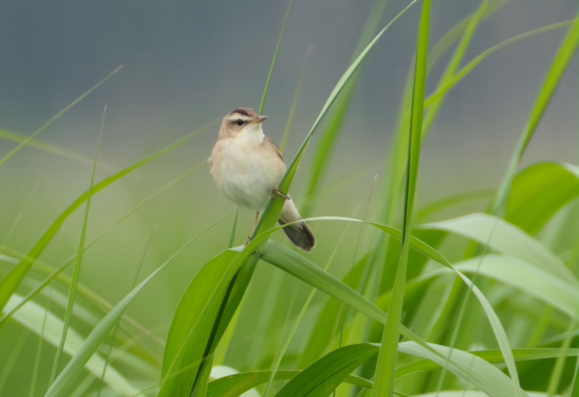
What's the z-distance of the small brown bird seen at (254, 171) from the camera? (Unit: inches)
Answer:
20.6
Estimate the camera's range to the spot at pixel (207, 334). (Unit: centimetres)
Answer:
36.7
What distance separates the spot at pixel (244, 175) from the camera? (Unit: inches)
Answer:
20.6
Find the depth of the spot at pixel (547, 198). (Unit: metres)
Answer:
0.487
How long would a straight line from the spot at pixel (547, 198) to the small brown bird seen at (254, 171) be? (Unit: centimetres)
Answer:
18.9
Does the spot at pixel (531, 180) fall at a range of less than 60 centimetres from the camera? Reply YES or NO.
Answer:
YES
